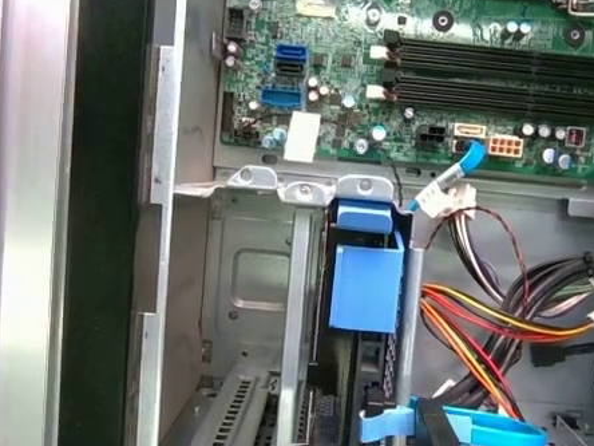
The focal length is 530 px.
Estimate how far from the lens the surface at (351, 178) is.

158 mm

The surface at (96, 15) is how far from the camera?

145 mm

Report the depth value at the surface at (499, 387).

247 mm

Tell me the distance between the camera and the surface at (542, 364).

314 mm

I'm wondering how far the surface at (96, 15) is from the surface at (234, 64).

150 mm

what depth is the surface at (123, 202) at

149 mm

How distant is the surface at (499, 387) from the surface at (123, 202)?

194 mm

